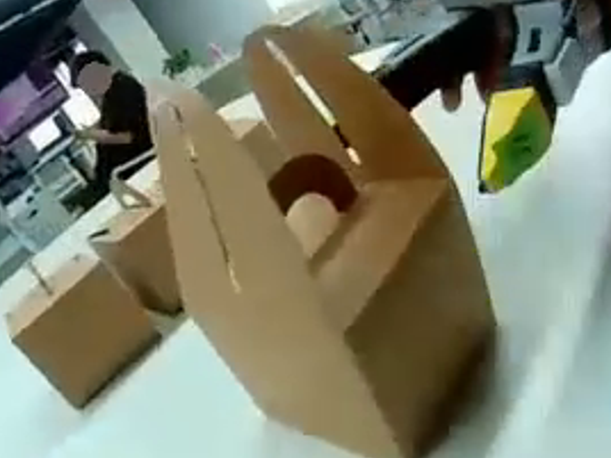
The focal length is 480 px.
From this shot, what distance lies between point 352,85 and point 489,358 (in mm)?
139

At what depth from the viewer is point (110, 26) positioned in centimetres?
558.2

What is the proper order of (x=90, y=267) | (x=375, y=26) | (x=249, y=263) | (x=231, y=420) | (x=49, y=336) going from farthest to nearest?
(x=375, y=26) → (x=90, y=267) → (x=49, y=336) → (x=231, y=420) → (x=249, y=263)

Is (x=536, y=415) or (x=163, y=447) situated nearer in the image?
(x=536, y=415)

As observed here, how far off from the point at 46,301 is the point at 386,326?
0.921ft

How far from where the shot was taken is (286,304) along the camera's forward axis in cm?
16.7

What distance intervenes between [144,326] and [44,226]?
2.74 m

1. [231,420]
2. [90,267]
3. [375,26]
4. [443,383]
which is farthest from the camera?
[375,26]

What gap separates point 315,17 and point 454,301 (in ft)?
16.44

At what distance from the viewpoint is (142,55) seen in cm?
584.4

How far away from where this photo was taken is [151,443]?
10.60 inches

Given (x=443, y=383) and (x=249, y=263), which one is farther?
(x=443, y=383)

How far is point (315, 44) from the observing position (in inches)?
7.21

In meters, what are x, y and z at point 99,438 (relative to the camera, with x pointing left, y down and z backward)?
(0.142, 0.148, -0.294)

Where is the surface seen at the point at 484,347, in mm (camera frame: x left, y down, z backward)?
(-91, 54, -222)

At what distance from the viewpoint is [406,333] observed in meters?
0.17

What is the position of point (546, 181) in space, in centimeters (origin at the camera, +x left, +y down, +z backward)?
(-17.4, -3.8, -31.4)

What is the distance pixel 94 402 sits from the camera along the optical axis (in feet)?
1.12

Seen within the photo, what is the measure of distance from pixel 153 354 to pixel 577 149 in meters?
0.38

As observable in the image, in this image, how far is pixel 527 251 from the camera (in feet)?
0.87

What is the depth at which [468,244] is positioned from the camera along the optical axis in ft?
0.67

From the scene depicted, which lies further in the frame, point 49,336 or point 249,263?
point 49,336
